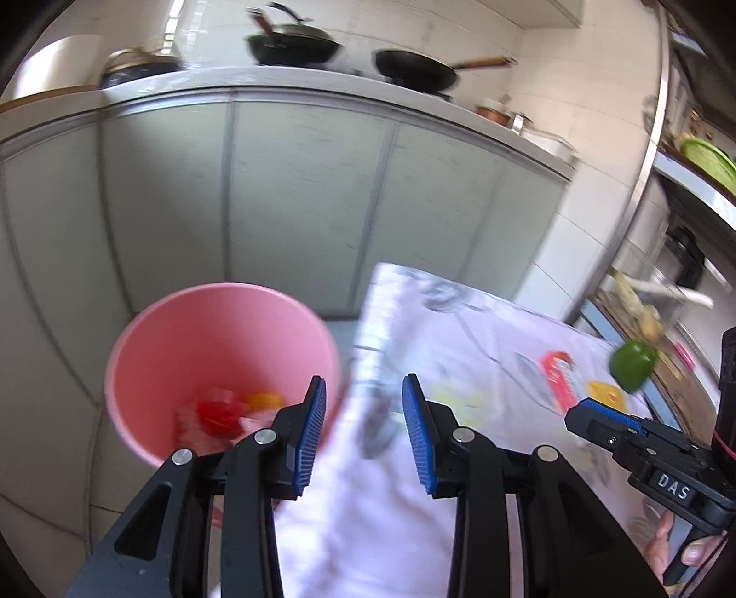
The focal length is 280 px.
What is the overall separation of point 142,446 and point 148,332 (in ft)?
0.460

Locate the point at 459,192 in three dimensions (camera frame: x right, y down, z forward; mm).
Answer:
(283, -365, 774)

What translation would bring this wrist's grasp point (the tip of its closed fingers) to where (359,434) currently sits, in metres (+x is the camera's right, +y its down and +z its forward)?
(-0.005, 0.059, 0.073)

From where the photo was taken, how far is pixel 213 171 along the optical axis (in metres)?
0.555

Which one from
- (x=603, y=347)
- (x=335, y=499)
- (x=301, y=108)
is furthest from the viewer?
(x=301, y=108)

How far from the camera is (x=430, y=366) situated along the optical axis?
29.0cm

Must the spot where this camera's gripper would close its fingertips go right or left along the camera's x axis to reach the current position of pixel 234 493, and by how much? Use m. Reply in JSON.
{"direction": "left", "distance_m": 0.031}

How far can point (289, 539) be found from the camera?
13.3 cm

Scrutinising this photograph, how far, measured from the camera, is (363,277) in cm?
89.7

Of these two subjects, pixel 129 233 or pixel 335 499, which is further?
pixel 129 233

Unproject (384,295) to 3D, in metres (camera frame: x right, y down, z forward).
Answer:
(0.023, -0.022, 0.362)

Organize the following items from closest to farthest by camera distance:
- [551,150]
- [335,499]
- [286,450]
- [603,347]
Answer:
[286,450] → [335,499] → [603,347] → [551,150]

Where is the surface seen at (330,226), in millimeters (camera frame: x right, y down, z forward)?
(-97, -236, 750)

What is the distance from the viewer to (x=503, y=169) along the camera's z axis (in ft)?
2.444

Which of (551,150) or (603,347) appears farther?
(551,150)

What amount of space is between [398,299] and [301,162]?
1.574ft

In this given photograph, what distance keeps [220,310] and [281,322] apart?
0.258 ft

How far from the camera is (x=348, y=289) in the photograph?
2.999 feet

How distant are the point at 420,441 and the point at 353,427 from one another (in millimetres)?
137

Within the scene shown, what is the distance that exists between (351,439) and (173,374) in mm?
238

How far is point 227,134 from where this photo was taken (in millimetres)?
507

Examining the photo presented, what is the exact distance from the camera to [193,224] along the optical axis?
0.624 m

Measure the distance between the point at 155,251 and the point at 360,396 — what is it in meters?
0.750

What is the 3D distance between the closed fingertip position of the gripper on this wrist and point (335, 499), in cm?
9.6

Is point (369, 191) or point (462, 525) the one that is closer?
point (462, 525)

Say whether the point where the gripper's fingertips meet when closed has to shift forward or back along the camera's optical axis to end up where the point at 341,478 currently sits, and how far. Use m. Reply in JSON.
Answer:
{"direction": "forward", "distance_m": 0.041}

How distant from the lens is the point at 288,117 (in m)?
0.527
